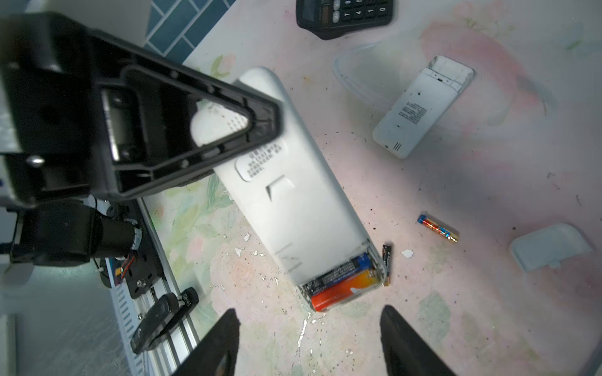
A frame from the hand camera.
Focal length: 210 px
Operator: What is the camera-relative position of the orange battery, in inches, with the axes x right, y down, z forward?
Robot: (1.0, 1.8, 4.7)
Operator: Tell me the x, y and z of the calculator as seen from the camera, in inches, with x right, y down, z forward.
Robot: (1.4, -10.3, 13.0)
